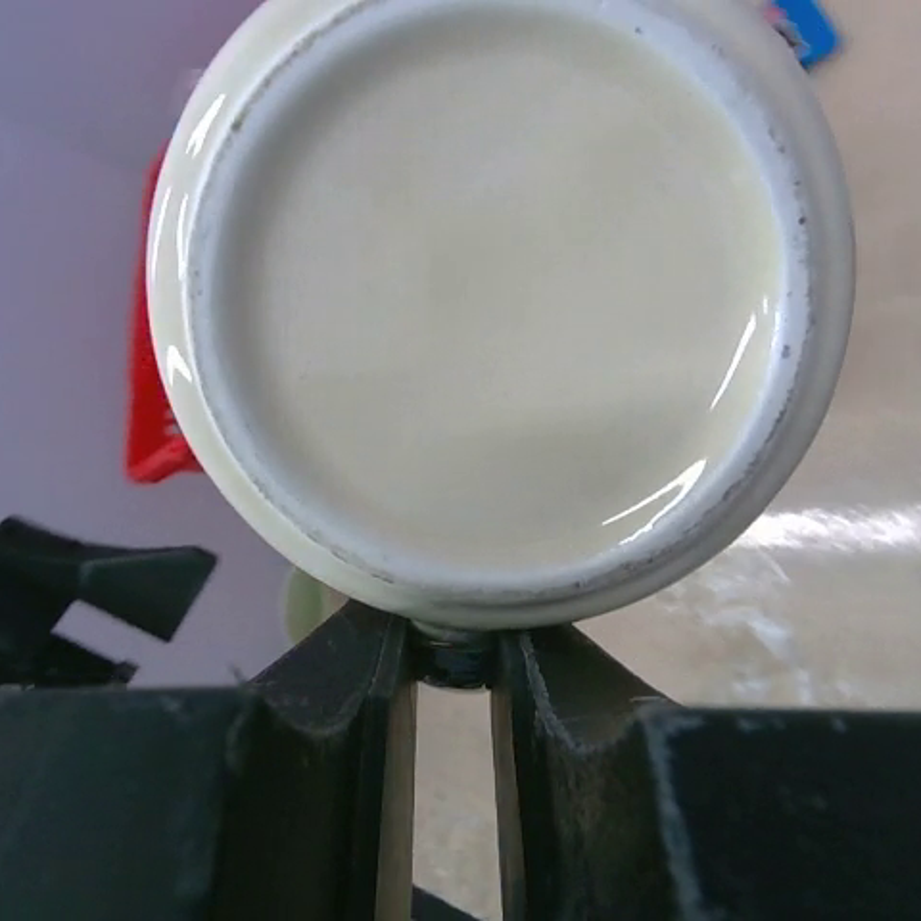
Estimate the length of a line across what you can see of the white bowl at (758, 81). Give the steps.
True span: about 8.1 cm
Edges: (150, 314), (849, 314)
Span in pixels = 849 - 150 = 699 px
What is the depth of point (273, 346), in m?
0.087
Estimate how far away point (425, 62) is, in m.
0.077
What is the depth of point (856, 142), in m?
0.439
